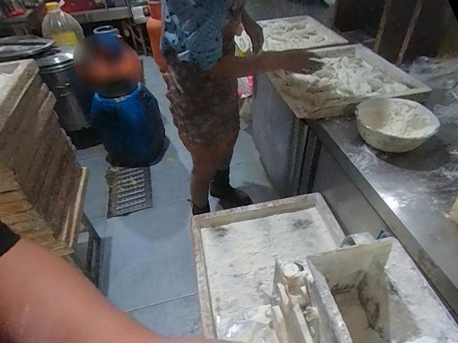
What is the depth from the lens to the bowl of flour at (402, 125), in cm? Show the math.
Edges: (356, 125), (439, 125)
Physical span parallel to the image plane ≈ 22.6 cm
Span in pixels = 439 − 356 = 83 px
Focal length ≈ 290 px
Depth = focal length × physical span / span in pixels = 290 × 22.6 / 83 = 79.0 cm
